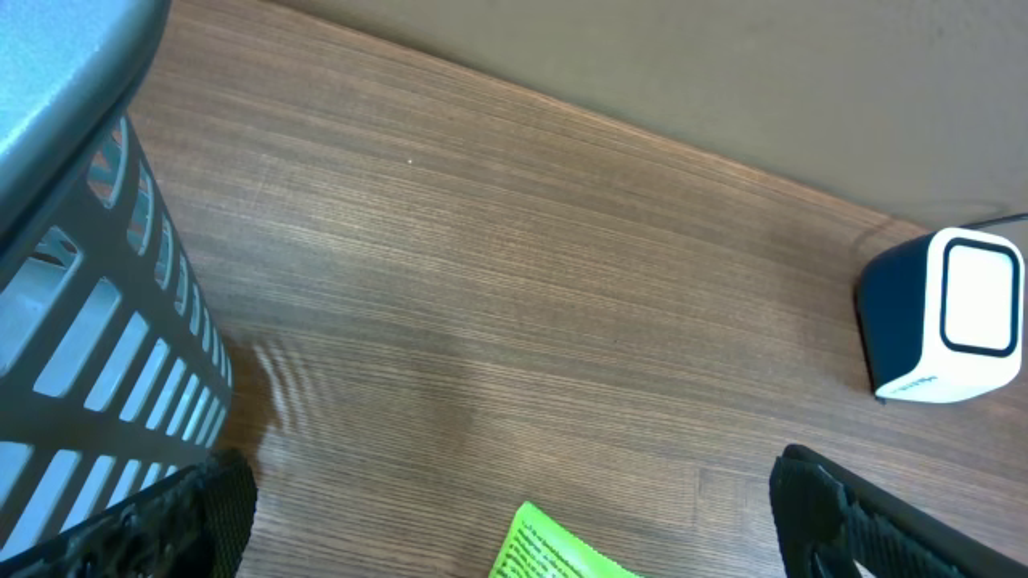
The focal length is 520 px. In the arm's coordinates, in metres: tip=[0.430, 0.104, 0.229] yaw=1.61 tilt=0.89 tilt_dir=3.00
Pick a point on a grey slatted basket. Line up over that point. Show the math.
Grey slatted basket: at (116, 366)
Spot straight below the gripper: (424, 505)
Offset right in the picture ≈ -0.098 m
Offset up in the picture ≈ 0.030 m
Picture right, in the arm's axes = (cos(yaw), sin(yaw)) = (cos(1.61), sin(1.61)) = (-0.039, 0.999)
Picture up, in the arm's axes = (-sin(yaw), cos(yaw)) = (-0.999, -0.039)
Move = offset right × picture right + offset up × picture up = -0.098 × (-0.039, 0.999) + 0.030 × (-0.999, -0.039) = (-0.026, -0.099) m
New position = tip + move = (0.430, 0.104) + (-0.026, -0.099) = (0.404, 0.005) m
Length of the move = √((-0.026)² + (-0.099)²) = 0.102 m
Lined up already (within 0.02 m)? 0.102 ≥ 0.02, so no
